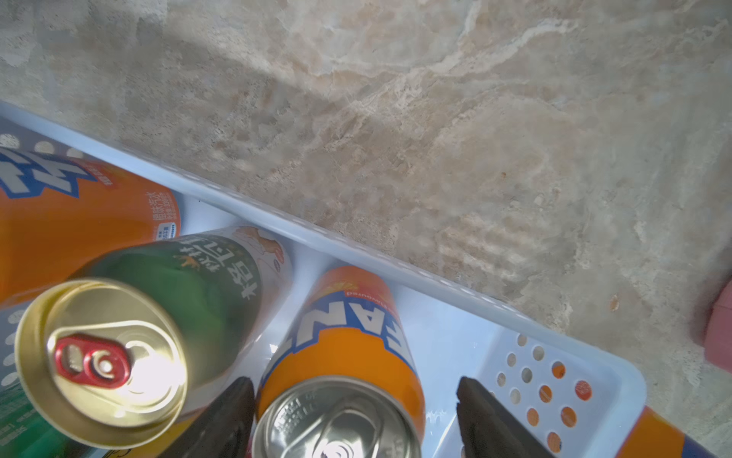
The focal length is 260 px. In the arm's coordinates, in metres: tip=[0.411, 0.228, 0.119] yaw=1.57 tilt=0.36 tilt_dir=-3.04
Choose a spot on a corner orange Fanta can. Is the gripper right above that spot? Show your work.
Corner orange Fanta can: at (339, 396)
Spot straight below the gripper: (357, 388)
Gap right in the picture ≈ -0.005 m
Gap up in the picture ≈ 0.007 m (measured in the arm's xy plane; from this camera angle, the point appears below the landing spot)
Picture right, in the arm's axes = (cos(yaw), sin(yaw)) = (cos(1.57), sin(1.57)) = (0.001, 1.000)
Picture up, in the arm's axes = (-sin(yaw), cos(yaw)) = (-1.000, 0.001)
Move = gap right × picture right + gap up × picture up = -0.005 × (0.001, 1.000) + 0.007 × (-1.000, 0.001) = (-0.007, -0.005) m
Target = tip + move = (0.411, 0.228) + (-0.007, -0.005) = (0.404, 0.223) m
Length of the move = √((-0.007)² + (-0.005)²) = 0.009 m
Lined up (within 0.02 m)? 0.009 < 0.02, so yes
